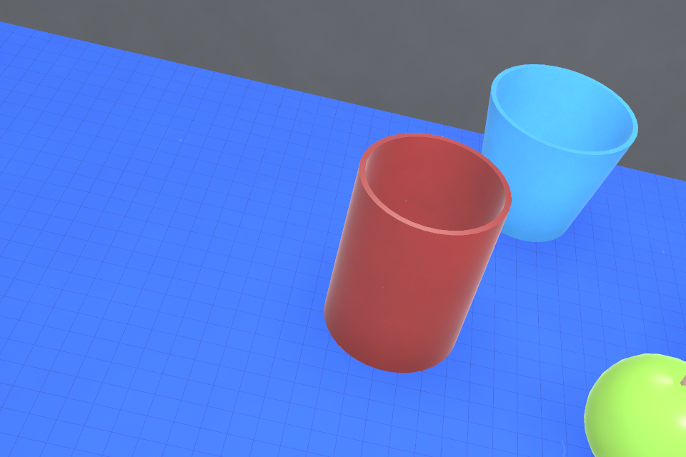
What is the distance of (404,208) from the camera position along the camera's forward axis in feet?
1.64

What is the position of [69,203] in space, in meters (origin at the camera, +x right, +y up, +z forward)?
(-0.157, 0.014, 0.530)

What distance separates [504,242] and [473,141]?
102mm

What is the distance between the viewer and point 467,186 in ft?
1.57

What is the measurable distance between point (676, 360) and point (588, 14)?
1.415 feet

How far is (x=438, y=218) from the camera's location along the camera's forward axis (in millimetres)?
501

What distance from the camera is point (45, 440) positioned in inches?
16.41

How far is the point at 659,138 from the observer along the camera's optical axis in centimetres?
86.4

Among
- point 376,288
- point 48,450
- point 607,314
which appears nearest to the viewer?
point 48,450

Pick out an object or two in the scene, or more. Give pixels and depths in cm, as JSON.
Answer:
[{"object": "mug", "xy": [406, 264], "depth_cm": 43.2}]

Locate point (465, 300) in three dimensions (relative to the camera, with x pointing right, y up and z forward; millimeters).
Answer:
(61, -36, 462)

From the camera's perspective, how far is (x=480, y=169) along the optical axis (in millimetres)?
467

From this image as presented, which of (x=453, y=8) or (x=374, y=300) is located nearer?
(x=374, y=300)

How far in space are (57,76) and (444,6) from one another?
1.144ft

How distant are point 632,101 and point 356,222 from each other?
0.49 metres

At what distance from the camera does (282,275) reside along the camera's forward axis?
0.52m

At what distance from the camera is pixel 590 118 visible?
1.919 ft

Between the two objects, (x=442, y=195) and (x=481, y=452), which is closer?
(x=481, y=452)
